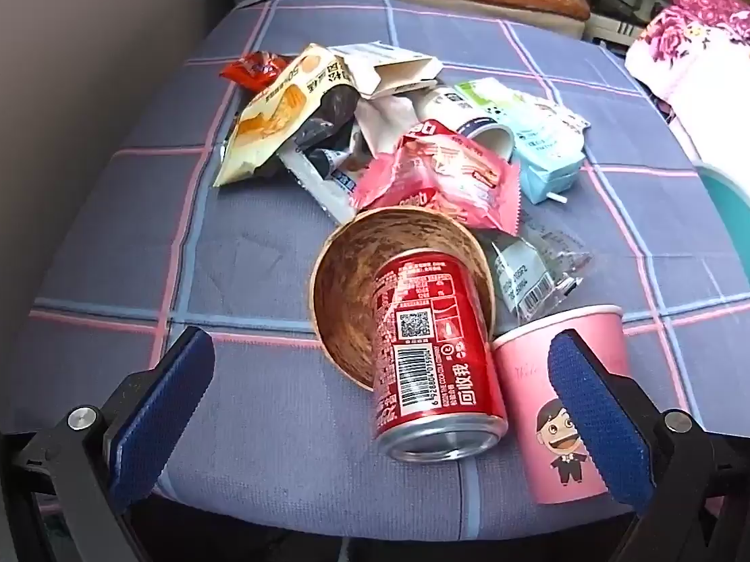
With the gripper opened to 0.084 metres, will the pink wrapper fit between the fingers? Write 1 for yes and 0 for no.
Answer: 1
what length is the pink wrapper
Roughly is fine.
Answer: Roughly 0.09 metres
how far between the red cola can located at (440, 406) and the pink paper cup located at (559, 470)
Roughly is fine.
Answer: Roughly 0.07 metres
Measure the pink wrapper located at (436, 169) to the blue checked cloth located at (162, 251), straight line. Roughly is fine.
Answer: Roughly 0.19 metres
